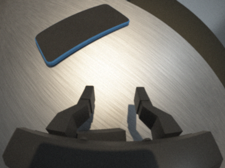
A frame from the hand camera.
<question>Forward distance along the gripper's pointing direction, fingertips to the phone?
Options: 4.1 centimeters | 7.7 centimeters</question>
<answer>7.7 centimeters</answer>
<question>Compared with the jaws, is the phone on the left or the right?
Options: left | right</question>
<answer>left</answer>
